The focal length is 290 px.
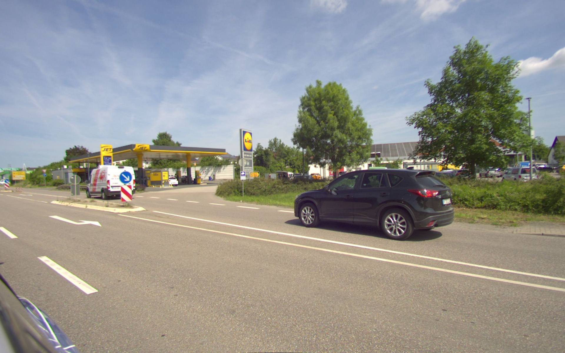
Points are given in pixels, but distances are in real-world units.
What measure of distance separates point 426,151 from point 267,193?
11.7 meters

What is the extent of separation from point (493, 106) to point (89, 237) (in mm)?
22604

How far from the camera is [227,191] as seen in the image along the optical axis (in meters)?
24.1

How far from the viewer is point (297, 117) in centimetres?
2069

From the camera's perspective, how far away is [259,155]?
77.3 m

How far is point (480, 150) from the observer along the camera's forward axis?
678 inches

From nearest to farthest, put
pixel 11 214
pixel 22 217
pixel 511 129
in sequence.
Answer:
pixel 22 217 < pixel 11 214 < pixel 511 129

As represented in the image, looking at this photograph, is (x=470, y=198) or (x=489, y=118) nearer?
(x=470, y=198)

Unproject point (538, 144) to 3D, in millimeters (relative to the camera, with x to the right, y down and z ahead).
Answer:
(14859, -1741, 16786)

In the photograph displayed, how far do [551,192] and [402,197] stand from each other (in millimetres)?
9272

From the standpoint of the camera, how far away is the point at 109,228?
9.28m

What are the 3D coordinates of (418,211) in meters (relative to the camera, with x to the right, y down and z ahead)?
(3.17, 0.80, 6.60)

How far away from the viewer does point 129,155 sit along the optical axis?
4428 cm

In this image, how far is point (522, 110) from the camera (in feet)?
59.1

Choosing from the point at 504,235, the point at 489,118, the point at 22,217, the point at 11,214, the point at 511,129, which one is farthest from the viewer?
the point at 489,118

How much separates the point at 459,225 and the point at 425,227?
782mm

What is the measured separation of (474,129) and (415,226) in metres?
16.5

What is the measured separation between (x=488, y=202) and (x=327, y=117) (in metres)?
13.9

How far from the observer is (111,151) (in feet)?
132

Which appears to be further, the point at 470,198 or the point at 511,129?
the point at 511,129

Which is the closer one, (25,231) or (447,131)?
(25,231)

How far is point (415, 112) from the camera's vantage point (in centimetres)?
1956

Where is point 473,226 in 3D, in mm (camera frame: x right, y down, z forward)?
(3882, 983, 5851)
